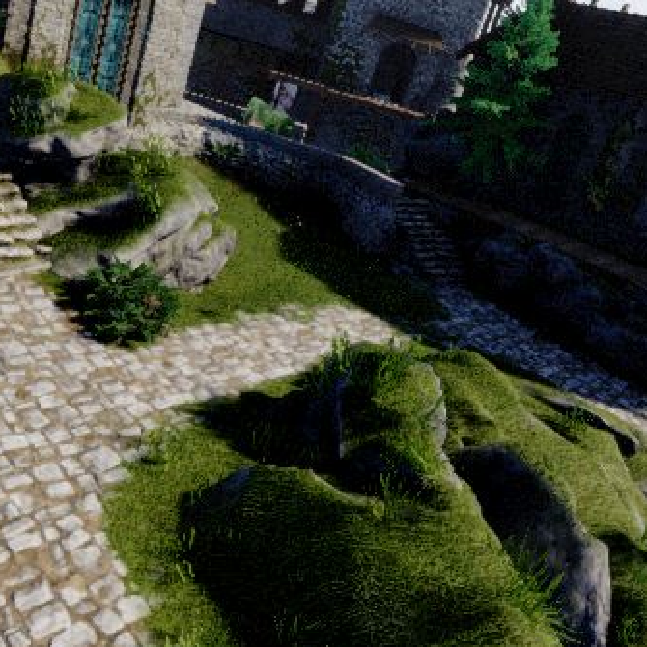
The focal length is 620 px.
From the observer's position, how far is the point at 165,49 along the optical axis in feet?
60.5

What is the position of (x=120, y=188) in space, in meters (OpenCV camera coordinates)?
(-4.49, -3.01, 12.95)

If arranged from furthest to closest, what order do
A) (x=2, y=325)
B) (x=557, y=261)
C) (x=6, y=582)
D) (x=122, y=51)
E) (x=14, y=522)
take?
(x=557, y=261) > (x=122, y=51) > (x=2, y=325) > (x=14, y=522) > (x=6, y=582)

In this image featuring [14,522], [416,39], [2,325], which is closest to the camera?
[14,522]

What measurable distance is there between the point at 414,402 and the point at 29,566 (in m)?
5.99

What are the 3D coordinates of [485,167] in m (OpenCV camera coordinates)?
(6.58, -6.59, 25.48)

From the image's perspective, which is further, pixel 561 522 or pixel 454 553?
pixel 561 522

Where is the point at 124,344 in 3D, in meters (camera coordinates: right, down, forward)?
(-3.67, 0.33, 11.23)

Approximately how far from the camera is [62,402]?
9.18 m

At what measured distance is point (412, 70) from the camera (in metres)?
43.1

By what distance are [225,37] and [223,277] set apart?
31.4 m

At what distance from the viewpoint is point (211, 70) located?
140ft

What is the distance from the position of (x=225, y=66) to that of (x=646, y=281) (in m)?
29.1

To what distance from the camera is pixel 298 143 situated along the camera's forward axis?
924 inches

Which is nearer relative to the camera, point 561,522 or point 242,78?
point 561,522

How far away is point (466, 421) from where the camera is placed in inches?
503

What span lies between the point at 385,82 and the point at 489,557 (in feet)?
159

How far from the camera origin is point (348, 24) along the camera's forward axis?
133ft

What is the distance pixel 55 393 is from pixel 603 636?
857 centimetres

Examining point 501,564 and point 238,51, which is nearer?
point 501,564

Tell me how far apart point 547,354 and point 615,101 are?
1306cm

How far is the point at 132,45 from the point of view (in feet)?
57.6

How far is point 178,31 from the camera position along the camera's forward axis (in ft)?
61.3
